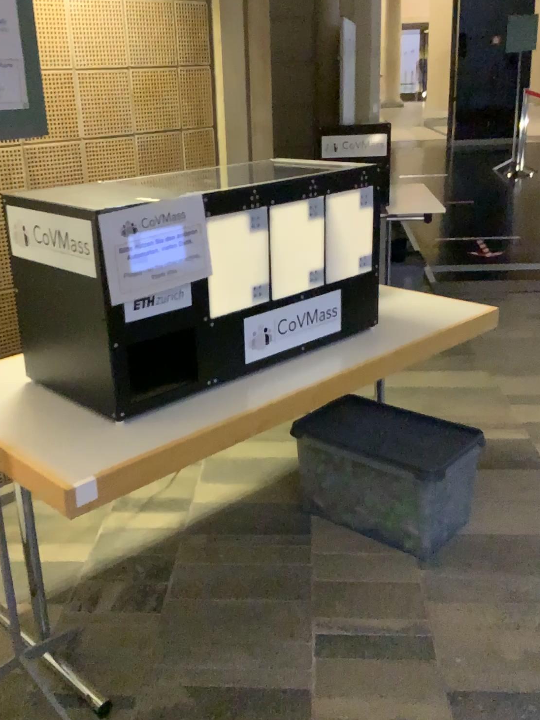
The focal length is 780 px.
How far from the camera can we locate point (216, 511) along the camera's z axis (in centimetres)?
289

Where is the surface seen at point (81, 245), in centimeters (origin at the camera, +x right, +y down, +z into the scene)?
(-43, -26, 177)

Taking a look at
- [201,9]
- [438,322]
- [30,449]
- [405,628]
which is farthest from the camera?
[201,9]

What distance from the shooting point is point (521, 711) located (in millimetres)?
1968

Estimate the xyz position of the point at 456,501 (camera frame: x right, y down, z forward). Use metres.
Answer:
(0.63, 0.48, 2.68)

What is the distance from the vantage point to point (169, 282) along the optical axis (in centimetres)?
186

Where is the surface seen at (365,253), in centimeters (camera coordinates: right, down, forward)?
(29, -33, 239)

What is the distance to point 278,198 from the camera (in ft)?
6.80

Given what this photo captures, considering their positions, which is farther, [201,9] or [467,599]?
[201,9]

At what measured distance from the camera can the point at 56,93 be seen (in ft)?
9.11

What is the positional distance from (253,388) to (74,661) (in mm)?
897

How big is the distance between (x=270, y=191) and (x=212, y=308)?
35 cm

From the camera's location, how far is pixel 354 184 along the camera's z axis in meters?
2.26

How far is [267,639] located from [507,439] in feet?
5.26

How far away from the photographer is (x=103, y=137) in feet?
9.72

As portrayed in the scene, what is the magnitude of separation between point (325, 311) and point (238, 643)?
98 centimetres

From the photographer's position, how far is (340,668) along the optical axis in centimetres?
213

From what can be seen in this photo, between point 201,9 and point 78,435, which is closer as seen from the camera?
point 78,435

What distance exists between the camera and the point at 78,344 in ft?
6.22

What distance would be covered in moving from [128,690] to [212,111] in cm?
235

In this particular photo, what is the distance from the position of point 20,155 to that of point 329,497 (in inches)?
65.1

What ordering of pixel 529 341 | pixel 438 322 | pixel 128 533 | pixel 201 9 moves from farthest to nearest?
pixel 529 341 → pixel 201 9 → pixel 128 533 → pixel 438 322

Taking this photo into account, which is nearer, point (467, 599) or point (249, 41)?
point (467, 599)
